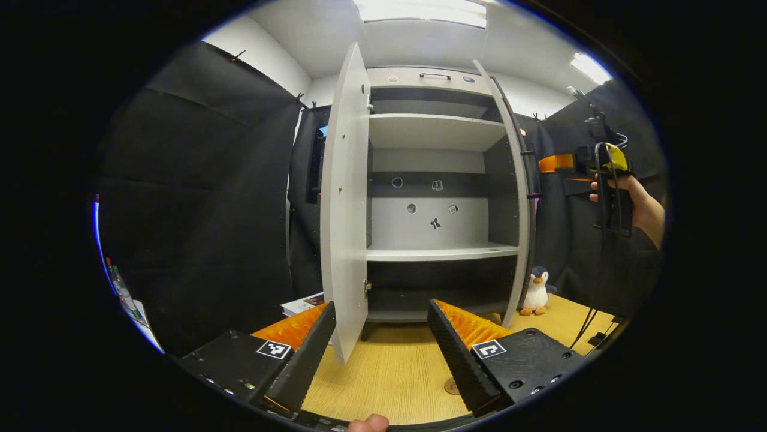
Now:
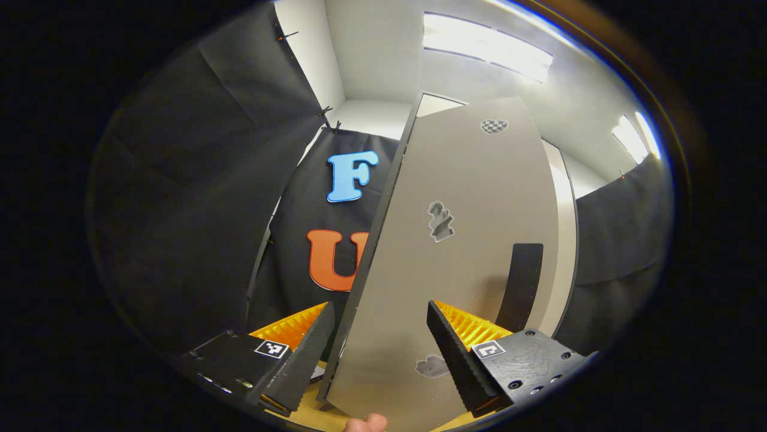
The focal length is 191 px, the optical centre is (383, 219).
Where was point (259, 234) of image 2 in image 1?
[282, 208]
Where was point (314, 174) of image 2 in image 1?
[309, 146]
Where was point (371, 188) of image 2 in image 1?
hidden
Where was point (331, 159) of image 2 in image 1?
[319, 130]
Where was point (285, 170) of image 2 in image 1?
[285, 152]
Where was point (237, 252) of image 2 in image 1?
[269, 224]
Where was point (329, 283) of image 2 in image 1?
hidden
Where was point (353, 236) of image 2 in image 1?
hidden
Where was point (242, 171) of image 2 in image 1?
[253, 163]
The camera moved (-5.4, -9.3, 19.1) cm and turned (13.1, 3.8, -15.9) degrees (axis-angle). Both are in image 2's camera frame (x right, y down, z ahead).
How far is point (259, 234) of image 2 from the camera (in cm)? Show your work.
Same point in image 1: (282, 208)
Lens distortion: too large to triangulate
Estimated depth: about 66.7 cm
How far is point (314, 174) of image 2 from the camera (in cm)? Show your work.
Same point in image 1: (309, 146)
Lens distortion: too large to triangulate
Estimated depth: about 86.2 cm
